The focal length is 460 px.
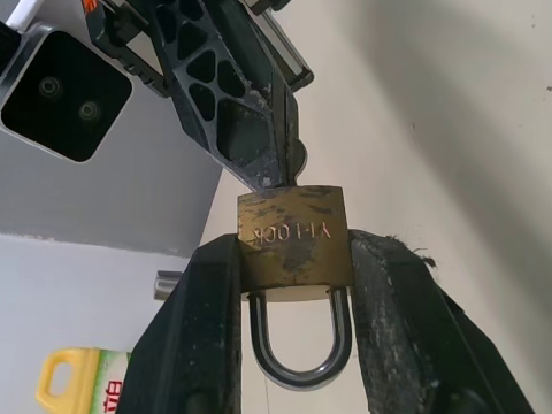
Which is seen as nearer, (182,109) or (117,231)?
(182,109)

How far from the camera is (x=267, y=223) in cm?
10.0

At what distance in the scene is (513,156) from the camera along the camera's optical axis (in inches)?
6.44

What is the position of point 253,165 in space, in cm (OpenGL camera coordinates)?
(-0.5, 1.0, -10.8)

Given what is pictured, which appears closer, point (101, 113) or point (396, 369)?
point (396, 369)

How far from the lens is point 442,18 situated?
0.707ft

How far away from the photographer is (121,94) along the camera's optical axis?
0.17 meters

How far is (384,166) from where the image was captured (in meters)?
0.25

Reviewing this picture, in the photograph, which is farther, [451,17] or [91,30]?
[451,17]

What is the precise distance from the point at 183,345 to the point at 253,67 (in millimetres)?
70

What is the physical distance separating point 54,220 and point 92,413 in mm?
352

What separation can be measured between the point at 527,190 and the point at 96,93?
0.15 m

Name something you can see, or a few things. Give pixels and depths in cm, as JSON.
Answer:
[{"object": "brass padlock", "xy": [293, 237], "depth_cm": 9.6}]

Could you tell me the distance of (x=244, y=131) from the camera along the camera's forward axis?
0.358 ft

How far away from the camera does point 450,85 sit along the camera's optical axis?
203 millimetres

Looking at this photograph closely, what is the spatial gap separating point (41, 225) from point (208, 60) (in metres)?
0.73

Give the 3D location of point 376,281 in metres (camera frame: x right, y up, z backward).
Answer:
(0.018, -0.013, -0.081)

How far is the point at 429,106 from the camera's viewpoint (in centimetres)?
21.6
